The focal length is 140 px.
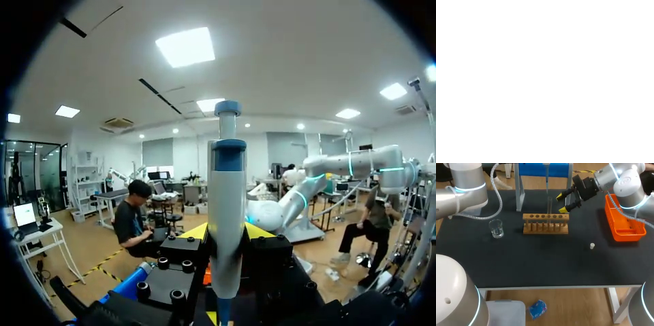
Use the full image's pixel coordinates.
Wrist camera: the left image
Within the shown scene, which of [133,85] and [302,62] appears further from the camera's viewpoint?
[133,85]

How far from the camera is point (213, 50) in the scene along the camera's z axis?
3.984 ft

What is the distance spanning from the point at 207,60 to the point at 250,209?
1791 mm

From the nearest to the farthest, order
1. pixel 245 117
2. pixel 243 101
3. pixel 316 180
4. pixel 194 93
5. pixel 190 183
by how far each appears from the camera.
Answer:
pixel 316 180
pixel 194 93
pixel 243 101
pixel 245 117
pixel 190 183

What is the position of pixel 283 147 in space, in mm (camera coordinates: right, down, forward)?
(2295, -874, 5279)

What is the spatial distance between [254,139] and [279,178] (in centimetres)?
172.2

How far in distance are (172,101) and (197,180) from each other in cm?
247.8

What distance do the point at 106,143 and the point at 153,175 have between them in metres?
2.375

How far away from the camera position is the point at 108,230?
7.144 feet

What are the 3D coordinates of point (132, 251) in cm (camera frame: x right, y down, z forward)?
(-96.6, 85.1, 109.4)

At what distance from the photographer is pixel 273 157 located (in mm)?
5315

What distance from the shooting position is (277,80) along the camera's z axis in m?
1.927

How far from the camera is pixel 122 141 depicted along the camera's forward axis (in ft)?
14.986

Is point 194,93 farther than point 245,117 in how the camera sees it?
No

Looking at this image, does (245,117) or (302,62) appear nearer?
(302,62)

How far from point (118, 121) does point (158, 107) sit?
141.5cm

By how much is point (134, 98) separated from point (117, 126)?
1.916m

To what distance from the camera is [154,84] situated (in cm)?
183.9

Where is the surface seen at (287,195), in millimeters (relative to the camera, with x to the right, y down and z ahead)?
(251, 101, 535)

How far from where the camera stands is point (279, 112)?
11.220ft

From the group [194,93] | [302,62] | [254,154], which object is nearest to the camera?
[302,62]

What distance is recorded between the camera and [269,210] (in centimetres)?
38.2

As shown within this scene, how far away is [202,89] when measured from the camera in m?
2.262
